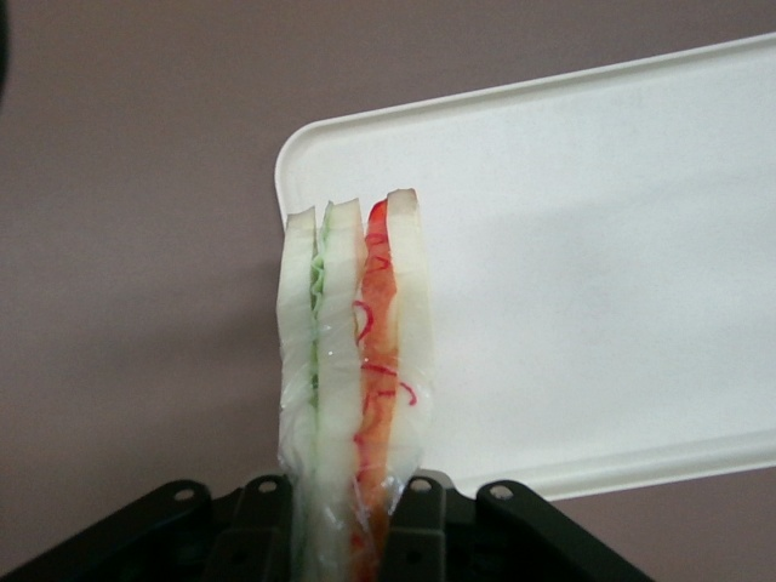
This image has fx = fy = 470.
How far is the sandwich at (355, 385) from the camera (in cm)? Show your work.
Physical span ~ 4.5 cm
Endpoints: (281, 387), (431, 384)
Apparent span = sqrt((431 - 281)**2 + (387 - 384)**2) = 150 px
Depth = focal length * physical span / apparent span = 470 * 4.5 / 150 = 14.1 cm
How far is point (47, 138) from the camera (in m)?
0.304
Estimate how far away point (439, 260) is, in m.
0.304
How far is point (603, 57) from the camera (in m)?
0.289
